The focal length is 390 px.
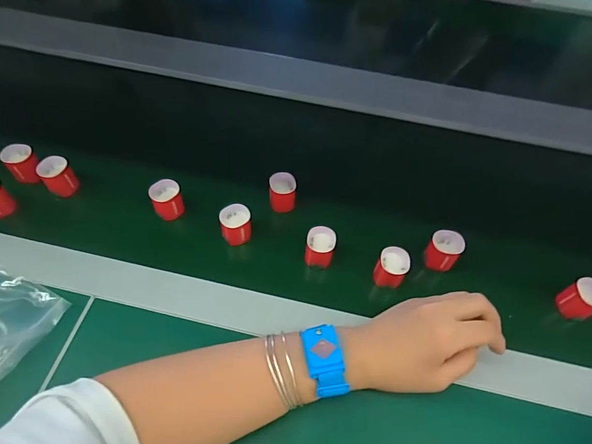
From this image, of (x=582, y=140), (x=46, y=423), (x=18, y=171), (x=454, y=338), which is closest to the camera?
(x=46, y=423)

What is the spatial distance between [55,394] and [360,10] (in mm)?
977

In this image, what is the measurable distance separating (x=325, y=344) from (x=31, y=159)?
0.386m

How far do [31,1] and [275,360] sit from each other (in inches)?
44.35

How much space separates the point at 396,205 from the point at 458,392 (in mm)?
518

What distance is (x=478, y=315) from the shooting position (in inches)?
11.72

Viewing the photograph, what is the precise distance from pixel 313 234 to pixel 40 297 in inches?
10.15

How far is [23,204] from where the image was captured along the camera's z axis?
0.478 m

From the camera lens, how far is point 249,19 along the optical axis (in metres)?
0.962

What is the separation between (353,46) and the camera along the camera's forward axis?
986 millimetres

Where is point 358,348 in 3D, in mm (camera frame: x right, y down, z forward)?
(48, 97, 300)

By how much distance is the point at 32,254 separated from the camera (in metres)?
0.377

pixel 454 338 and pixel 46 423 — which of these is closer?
pixel 46 423

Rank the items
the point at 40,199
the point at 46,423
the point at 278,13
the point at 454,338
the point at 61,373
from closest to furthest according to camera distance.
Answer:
1. the point at 46,423
2. the point at 454,338
3. the point at 61,373
4. the point at 40,199
5. the point at 278,13

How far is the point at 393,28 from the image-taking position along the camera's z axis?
959mm

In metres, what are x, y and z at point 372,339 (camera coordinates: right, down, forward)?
(0.059, 0.089, 0.298)

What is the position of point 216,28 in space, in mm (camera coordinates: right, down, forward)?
(-198, -478, 967)

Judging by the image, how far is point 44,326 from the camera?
33.7 centimetres

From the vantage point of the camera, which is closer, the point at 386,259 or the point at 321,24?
the point at 386,259

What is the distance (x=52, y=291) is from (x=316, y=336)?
0.248 metres

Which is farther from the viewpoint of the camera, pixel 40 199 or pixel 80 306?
pixel 40 199

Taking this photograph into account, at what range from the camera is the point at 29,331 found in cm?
33.6

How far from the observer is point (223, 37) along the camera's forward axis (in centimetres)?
97.3
